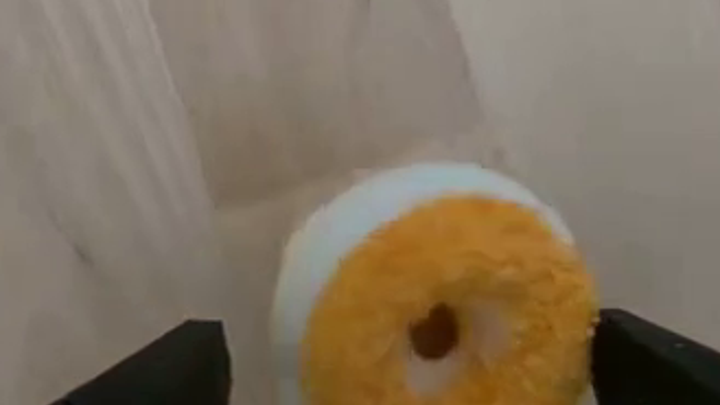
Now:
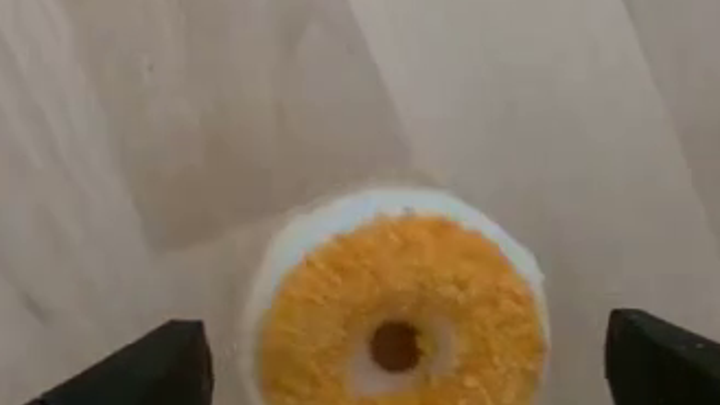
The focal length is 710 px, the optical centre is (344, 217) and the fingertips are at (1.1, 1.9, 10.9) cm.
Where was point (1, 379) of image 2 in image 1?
[49, 336]
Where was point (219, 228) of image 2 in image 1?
[284, 185]
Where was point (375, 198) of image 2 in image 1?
[427, 178]
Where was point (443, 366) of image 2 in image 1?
[502, 349]
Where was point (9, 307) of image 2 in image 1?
[61, 259]
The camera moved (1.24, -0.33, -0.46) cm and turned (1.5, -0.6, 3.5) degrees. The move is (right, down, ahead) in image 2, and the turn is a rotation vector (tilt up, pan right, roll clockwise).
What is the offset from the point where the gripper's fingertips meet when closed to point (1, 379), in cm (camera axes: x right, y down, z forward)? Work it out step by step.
Same point in image 1: (49, 336)
Lens distortion: small
With the camera's turn undone = (49, 336) rotated by (-1.5, 0.6, -3.5) degrees = (65, 372)
Parallax in x = 65 - 1 = 64 px
Pixels from centre = 65 - 344 = -279 px
Depth = (focal length * move right - pixels from centre * move ahead) / parallax = (710 * 1.24 - (-279) * (-0.46)) / 64 = (880.4 - 128.34) / 64 = 752.06 / 64 = 11.8 cm
Right of the camera = (x - centre x) * depth / focal length = (1 - 344) * 11.8 / 710 = -5.7 cm
Down from the camera = (y - centre y) * depth / focal length = (379 - 217) * 11.8 / 710 = 2.7 cm
Offset = (right, down, depth) - fingertips = (-5.7, 2.7, 11.8) - (1.1, 1.9, 10.9) = (-6.8, 0.8, 0.9) cm
Between the fingers? no
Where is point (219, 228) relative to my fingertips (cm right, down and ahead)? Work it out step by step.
Same point in image 1: (284, 185)
Lens distortion: small
With the camera's turn undone = (284, 185) rotated by (-1.5, 0.6, -3.5) degrees = (290, 207)
Parallax in x = 290 - 219 = 71 px
Pixels from centre = 290 - 344 = -54 px
Depth = (focal length * move right - pixels from centre * move ahead) / parallax = (710 * 1.24 - (-54) * (-0.46)) / 71 = (880.4 - 24.84) / 71 = 855.56 / 71 = 12.1 cm
Right of the camera = (x - centre x) * depth / focal length = (219 - 344) * 12.1 / 710 = -2.1 cm
Down from the camera = (y - centre y) * depth / focal length = (228 - 217) * 12.1 / 710 = 0.2 cm
Offset = (right, down, depth) - fingertips = (-2.1, 0.2, 12.1) - (1.1, 1.9, 10.9) = (-3.2, -1.7, 1.2) cm
Between the fingers? no
